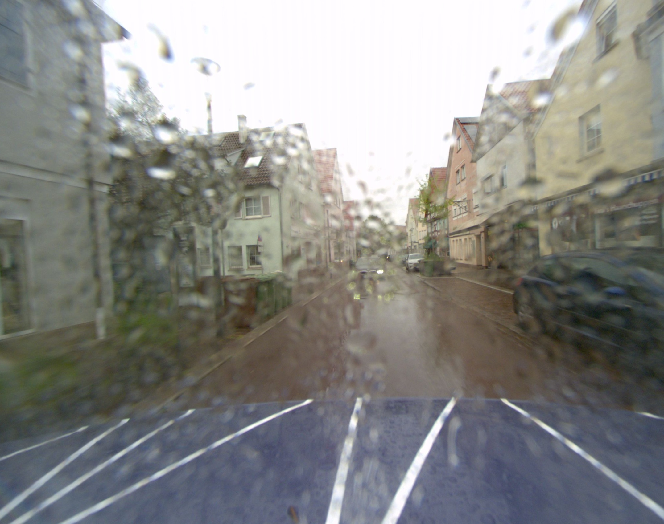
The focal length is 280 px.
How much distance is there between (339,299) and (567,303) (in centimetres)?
772

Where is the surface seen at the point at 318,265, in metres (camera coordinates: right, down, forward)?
(-1.04, 0.25, 23.97)

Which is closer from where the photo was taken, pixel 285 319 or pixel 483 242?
pixel 285 319

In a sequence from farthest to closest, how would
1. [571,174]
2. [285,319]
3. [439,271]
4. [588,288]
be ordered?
[439,271]
[571,174]
[285,319]
[588,288]

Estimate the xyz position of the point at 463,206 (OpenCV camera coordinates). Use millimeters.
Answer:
(11655, -4847, 23453)

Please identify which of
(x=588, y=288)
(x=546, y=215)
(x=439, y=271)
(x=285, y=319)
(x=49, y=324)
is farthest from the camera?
(x=439, y=271)

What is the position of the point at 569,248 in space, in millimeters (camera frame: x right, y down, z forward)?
(8964, -515, 9697)

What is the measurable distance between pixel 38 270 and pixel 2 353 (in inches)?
51.3

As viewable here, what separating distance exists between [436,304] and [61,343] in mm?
8648

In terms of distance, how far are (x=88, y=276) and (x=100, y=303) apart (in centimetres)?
60

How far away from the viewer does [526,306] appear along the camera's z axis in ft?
15.6

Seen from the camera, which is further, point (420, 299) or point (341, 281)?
point (341, 281)

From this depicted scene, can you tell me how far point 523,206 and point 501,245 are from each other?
7373 mm

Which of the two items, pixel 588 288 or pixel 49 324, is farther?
pixel 49 324

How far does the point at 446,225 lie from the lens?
108 feet

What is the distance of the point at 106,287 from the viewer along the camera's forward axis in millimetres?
6219

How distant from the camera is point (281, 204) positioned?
1755 centimetres

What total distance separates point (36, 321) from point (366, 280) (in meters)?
11.7

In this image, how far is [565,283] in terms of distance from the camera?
385cm

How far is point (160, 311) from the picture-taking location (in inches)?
393

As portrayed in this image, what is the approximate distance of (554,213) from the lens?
34.2 ft

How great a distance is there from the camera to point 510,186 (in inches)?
547

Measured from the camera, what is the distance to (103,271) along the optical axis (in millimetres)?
6155
